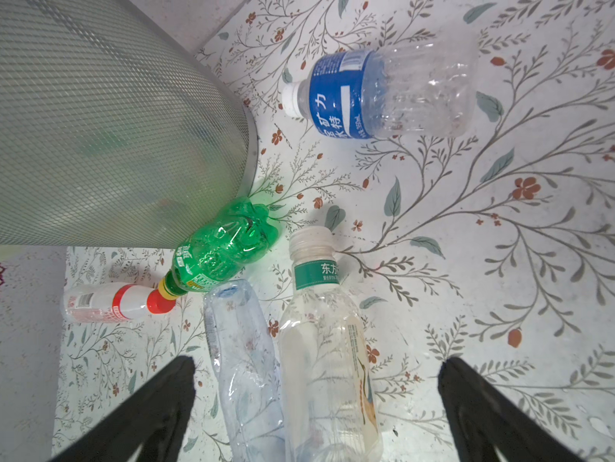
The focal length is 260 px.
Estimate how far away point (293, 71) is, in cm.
31.3
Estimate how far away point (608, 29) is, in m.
0.17
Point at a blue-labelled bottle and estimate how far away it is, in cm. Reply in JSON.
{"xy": [351, 87], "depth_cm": 19.4}
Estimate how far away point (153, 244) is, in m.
0.29
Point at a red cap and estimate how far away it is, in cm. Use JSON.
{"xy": [158, 305], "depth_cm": 34.1}
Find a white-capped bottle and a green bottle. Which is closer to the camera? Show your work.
White-capped bottle: at (328, 397), depth: about 17.4 cm
Green bottle: at (230, 243), depth: about 25.5 cm
Comparison: 17.4 < 25.5
Answer: white-capped bottle
